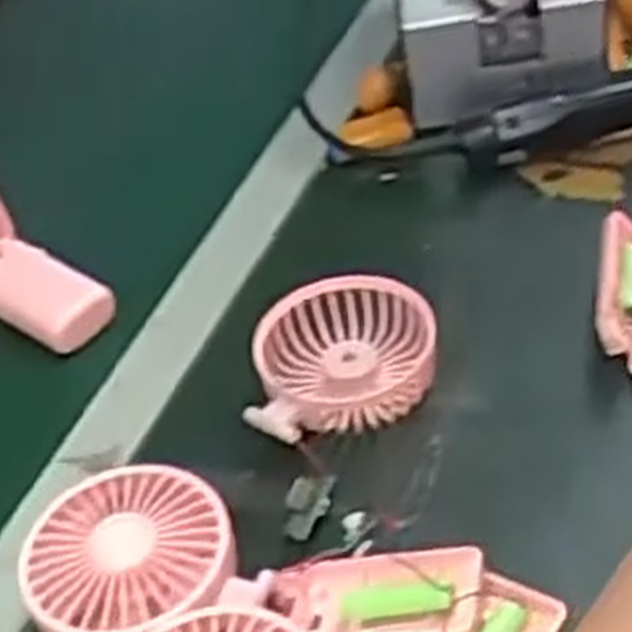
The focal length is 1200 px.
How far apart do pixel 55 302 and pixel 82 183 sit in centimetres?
54.0

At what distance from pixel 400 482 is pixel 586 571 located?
9.9 cm

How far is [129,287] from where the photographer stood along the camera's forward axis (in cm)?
127.9

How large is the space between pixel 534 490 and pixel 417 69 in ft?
0.905

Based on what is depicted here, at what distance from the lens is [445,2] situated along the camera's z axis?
27.66 inches

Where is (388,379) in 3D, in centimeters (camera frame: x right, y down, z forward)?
(3.7, 3.2, 60.0)

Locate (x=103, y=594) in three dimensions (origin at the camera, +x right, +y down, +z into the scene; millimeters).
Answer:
(-89, 117, 510)

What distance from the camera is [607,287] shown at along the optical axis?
0.579 meters

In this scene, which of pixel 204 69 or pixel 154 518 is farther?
pixel 204 69

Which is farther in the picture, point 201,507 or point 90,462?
point 90,462

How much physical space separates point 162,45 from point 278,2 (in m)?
0.117

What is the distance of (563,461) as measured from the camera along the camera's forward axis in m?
0.570

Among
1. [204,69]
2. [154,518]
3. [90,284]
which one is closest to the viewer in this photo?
[154,518]

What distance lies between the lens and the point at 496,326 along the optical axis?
25.22 inches

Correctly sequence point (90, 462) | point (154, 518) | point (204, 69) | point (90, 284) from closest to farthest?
point (154, 518) < point (90, 462) < point (90, 284) < point (204, 69)

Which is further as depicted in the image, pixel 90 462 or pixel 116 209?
pixel 116 209

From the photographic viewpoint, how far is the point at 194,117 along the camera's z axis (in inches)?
47.31

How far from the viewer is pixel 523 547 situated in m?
0.565

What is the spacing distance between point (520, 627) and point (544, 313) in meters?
0.208

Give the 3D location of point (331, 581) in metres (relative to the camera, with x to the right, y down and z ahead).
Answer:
(0.007, 0.114, 0.518)

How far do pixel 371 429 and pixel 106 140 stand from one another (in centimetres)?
68.2

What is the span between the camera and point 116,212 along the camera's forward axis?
1.231 m

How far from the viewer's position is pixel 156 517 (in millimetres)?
521
